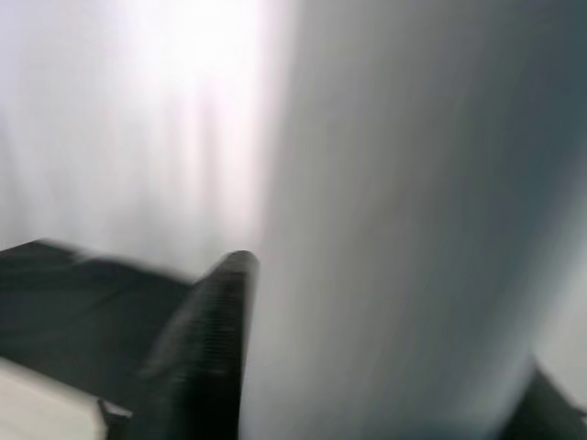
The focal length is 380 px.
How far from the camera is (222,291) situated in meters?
0.076

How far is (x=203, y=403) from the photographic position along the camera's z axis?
0.065m

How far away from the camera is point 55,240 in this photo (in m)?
0.796

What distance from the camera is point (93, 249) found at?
2.577ft

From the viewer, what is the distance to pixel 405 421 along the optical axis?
10.0 centimetres

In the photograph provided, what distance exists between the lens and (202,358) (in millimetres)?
66
